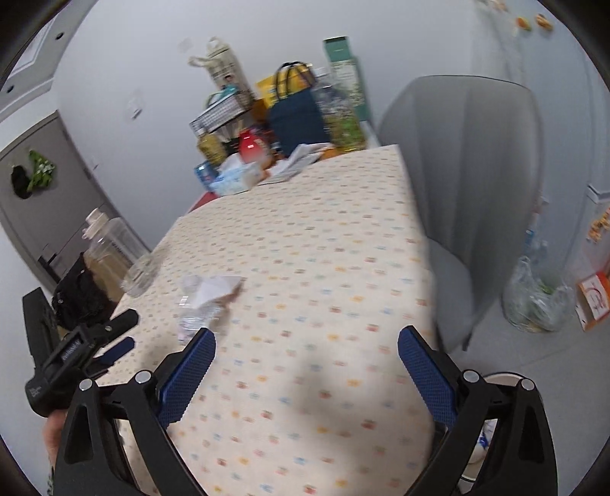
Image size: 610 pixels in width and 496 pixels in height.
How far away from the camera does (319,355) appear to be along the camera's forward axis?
0.20m

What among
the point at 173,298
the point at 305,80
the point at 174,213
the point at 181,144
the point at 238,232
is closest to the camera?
the point at 173,298

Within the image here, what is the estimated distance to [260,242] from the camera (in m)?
0.38

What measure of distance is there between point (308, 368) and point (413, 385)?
0.10 metres

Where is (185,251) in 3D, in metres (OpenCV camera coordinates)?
(-0.279, -0.024, 0.497)

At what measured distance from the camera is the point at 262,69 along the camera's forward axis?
0.71 m

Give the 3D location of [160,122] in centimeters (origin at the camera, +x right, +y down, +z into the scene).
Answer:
(-76.6, -73.9, 90.4)

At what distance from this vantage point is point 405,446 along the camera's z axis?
0.393ft

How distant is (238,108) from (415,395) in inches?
38.15

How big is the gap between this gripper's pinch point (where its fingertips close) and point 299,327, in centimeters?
11.2

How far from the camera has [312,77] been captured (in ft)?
1.82

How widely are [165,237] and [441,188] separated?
32.24 inches

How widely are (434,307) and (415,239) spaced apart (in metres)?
0.09

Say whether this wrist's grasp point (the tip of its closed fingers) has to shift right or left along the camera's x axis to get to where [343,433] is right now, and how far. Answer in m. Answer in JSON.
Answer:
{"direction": "right", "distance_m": 0.029}

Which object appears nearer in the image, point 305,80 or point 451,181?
point 451,181

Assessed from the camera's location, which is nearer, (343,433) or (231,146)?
(343,433)

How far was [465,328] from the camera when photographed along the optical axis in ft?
1.35

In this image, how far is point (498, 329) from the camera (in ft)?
2.26

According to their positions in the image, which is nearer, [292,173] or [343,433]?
[343,433]

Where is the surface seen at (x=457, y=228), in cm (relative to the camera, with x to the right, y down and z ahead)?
(39.6, -8.7, 51.4)

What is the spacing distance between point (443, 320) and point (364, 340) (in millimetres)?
362

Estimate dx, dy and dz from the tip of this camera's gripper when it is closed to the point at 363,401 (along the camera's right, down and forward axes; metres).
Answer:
(0.045, 0.075, 0.030)

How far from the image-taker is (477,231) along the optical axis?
1.407ft

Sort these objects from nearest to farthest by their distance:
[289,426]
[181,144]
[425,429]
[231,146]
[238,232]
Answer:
[425,429] → [289,426] → [238,232] → [231,146] → [181,144]

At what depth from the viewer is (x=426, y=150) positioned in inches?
19.42

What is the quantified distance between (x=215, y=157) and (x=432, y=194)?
2.450 feet

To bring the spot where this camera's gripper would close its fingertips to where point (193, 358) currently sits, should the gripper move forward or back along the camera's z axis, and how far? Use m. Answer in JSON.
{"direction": "back", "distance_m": 0.044}
